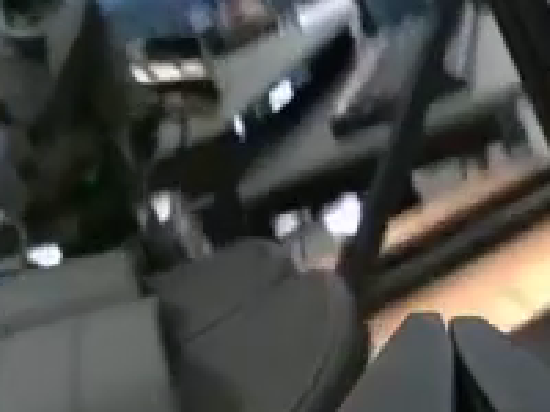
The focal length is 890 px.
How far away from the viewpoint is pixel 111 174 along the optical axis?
585mm

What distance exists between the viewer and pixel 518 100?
0.856 metres

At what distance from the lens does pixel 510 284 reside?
633mm

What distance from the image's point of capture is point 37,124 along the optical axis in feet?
1.659

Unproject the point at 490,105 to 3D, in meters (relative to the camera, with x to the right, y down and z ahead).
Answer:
(0.218, -0.101, 0.879)

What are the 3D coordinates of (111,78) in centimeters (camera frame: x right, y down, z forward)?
(-8.8, -7.0, 49.9)

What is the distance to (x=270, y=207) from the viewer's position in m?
0.990

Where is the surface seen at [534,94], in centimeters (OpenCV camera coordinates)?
(20.8, -8.9, 69.2)

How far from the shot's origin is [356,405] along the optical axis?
0.079m

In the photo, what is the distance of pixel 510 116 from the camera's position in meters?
0.869

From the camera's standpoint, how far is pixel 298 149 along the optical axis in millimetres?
1021

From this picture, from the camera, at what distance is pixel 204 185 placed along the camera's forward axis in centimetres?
103.9
